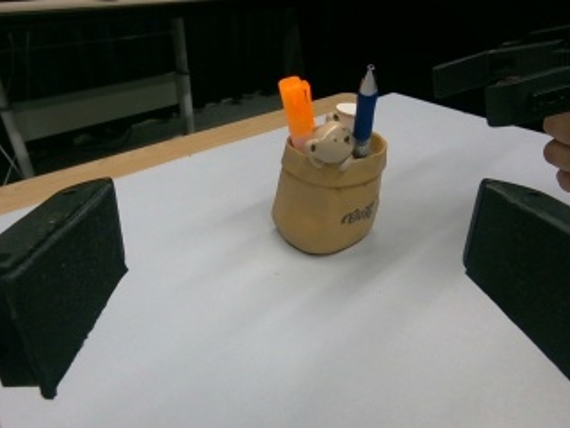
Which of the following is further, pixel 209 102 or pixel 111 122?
pixel 209 102

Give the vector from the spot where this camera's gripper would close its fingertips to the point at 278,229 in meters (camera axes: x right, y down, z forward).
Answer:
(-0.009, 0.010, 0.200)

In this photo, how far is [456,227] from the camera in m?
0.340

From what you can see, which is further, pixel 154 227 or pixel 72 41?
pixel 72 41

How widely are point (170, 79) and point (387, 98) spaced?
145.2cm

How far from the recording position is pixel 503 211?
0.278ft

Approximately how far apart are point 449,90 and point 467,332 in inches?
7.24

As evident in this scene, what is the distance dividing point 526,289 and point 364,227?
22.6cm

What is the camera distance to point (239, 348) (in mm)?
227

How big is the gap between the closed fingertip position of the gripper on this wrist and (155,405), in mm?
146

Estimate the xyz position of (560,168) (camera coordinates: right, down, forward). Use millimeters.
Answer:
(198, -33, 287)

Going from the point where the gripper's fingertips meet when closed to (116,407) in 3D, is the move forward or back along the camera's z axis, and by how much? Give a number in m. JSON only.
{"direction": "forward", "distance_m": 0.081}

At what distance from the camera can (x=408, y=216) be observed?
1.154ft

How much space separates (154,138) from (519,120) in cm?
206.8

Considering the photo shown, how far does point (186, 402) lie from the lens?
0.198 meters

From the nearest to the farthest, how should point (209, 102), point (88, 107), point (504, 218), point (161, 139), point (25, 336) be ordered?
point (25, 336) → point (504, 218) → point (88, 107) → point (161, 139) → point (209, 102)

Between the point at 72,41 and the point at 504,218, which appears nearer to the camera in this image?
the point at 504,218

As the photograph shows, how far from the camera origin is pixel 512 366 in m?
0.225

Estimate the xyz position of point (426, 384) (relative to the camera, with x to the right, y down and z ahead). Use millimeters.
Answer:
(77, 92, 213)

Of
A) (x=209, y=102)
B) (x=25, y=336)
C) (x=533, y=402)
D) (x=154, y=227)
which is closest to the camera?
(x=25, y=336)

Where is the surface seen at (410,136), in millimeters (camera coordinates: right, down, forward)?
(162, -101, 510)

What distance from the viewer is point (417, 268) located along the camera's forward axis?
0.293 m

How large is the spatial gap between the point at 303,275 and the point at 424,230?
12.1 cm

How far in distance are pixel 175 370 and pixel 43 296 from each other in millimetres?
166

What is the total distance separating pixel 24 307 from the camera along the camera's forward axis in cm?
6.0

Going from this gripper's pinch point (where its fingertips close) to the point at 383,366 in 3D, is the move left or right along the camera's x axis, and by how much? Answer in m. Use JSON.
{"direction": "right", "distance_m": 0.052}

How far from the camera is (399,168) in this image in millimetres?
433
